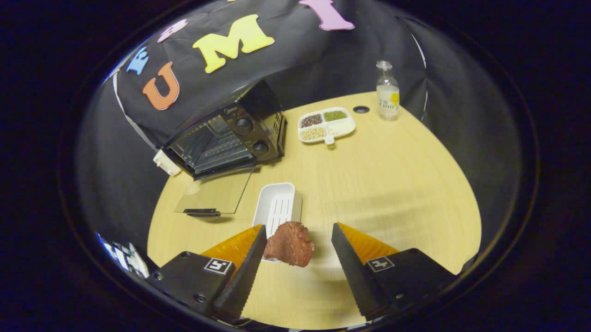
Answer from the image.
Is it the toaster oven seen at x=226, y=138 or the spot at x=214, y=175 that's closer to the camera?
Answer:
The spot at x=214, y=175 is nearer the lens.
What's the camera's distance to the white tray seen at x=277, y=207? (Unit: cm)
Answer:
Close to 27.4cm.
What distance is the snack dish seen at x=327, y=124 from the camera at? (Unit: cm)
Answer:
Depth: 40.5cm.
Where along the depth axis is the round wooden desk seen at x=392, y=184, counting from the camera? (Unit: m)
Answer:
I'd say 0.232m.
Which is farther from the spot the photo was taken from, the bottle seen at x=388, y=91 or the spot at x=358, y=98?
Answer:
My answer is the spot at x=358, y=98.
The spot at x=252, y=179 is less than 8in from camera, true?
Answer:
nope
